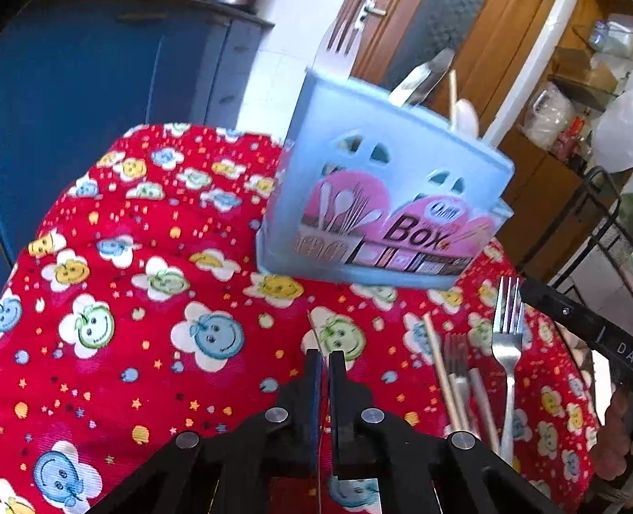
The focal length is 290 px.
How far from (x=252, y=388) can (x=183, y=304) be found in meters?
0.061

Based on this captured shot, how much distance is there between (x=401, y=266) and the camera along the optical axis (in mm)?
212

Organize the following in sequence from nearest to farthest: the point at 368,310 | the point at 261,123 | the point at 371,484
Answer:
1. the point at 371,484
2. the point at 368,310
3. the point at 261,123

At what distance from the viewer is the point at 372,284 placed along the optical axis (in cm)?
21.6

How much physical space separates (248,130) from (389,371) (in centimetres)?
143.4

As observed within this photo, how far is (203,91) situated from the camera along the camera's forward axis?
2.655 feet

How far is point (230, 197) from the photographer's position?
25.6 centimetres

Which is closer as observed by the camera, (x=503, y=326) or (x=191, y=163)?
(x=503, y=326)

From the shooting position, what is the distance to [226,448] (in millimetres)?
59

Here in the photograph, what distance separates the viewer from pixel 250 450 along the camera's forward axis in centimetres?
5.9

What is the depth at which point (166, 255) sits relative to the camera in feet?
0.592

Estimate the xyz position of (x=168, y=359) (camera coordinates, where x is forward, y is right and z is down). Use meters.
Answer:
(0.126, -0.076, 0.051)

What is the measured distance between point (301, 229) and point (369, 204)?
0.144 ft

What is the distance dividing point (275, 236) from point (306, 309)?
2.06 inches

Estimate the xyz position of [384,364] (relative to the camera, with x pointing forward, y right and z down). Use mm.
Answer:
(167, 42, 67)

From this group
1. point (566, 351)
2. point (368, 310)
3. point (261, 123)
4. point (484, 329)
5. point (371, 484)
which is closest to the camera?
point (371, 484)

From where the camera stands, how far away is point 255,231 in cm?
23.9

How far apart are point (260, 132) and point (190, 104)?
1.999 feet

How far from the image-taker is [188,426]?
108 millimetres

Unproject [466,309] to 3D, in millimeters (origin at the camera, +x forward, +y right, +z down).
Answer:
(228, 133, 45)

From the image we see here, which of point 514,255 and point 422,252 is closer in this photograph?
point 422,252

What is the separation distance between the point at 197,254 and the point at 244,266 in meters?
0.037
